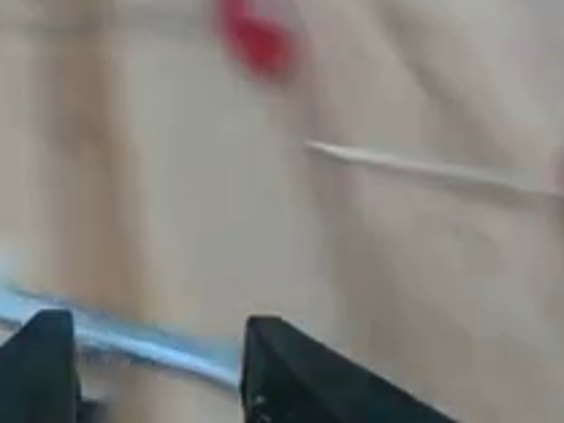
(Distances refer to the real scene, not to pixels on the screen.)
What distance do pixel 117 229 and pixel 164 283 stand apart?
2.7 centimetres

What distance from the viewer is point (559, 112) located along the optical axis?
0.411 metres

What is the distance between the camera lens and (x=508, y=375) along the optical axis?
12.26 inches

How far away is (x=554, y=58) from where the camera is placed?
0.436m

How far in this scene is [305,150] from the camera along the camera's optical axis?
357mm

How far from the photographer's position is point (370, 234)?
13.24 inches

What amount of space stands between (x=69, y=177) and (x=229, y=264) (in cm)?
6.7

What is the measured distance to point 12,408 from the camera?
7.4 cm

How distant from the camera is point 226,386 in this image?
0.910 ft

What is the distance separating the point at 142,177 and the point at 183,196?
0.68 inches

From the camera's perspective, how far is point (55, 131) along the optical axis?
330 millimetres

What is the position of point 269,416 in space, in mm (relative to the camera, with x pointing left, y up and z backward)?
(2, -21, -94)

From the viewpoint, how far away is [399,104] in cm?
38.9

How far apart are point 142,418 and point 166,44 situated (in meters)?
0.178

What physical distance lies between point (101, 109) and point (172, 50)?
5.0 centimetres

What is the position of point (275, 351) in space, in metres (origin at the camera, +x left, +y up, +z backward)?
(0.001, -0.014, -0.094)

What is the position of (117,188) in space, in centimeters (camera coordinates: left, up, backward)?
(6.1, 0.9, -32.0)
